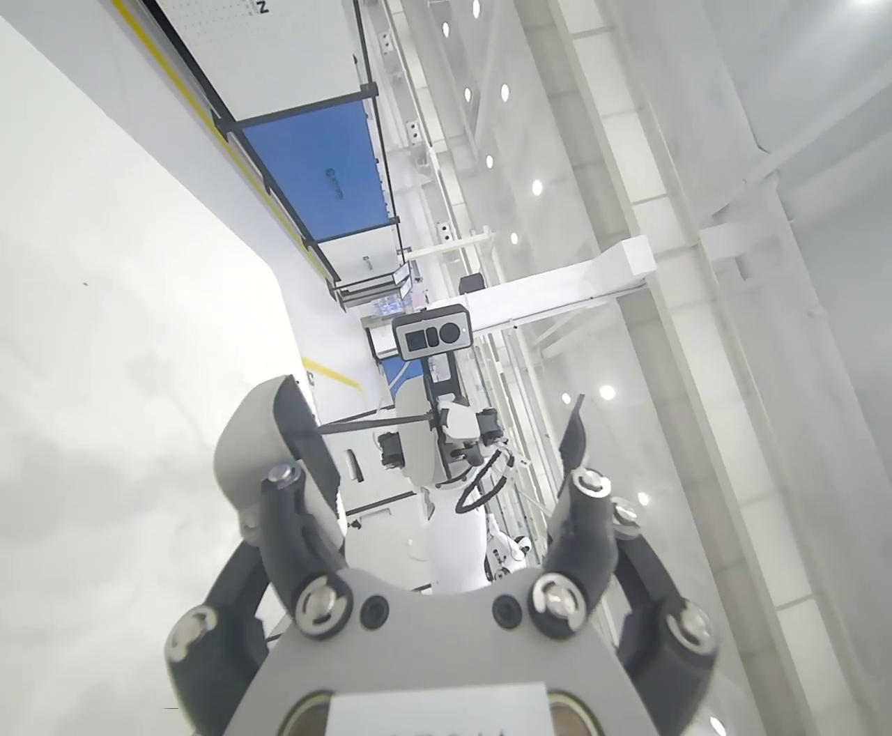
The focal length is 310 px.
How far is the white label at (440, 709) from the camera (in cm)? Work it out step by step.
Actual size: about 3.3 cm
Edge pixels: (329, 709), (548, 709)
Apparent size = 548 - 329 = 219 px
Distance = focal length * actual size / apparent size = 310 * 3.3 / 219 = 4.7 cm
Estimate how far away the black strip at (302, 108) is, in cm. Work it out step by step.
Actual size: about 90.7 cm
Edge pixels: (226, 130), (377, 88)
Apparent size = sqrt((377 - 226)^2 + (130 - 88)^2) = 157 px
Distance = focal length * actual size / apparent size = 310 * 90.7 / 157 = 179.1 cm
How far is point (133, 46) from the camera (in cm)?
128.0
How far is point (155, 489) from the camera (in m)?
0.264
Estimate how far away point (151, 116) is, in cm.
132.1
